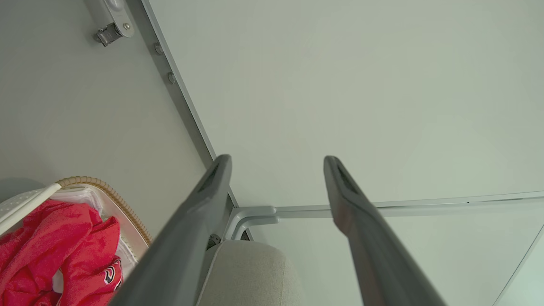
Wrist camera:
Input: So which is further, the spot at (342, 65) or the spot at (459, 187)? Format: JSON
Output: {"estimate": "spot at (459, 187)"}
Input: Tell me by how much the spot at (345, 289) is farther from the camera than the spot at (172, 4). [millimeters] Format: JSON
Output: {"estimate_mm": 668}
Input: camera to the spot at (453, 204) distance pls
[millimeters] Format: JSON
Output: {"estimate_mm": 780}
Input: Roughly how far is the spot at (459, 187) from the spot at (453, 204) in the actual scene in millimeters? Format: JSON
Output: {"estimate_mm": 82}
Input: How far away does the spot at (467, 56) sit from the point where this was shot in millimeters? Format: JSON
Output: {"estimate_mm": 509}
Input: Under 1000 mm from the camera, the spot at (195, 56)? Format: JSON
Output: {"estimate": true}
